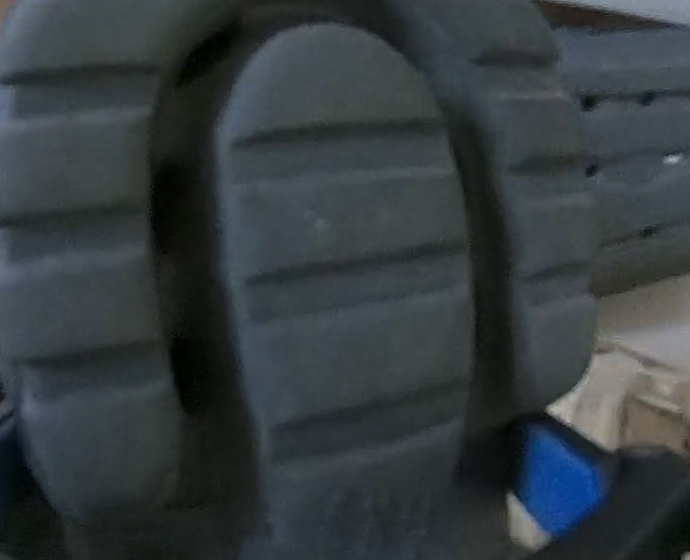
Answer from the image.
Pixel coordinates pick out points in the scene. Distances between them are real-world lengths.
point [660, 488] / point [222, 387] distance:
5.8 cm
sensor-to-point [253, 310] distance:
9.3 cm
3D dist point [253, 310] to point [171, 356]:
1.3 cm
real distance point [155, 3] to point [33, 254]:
3.5 cm
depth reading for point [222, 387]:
9.5 cm
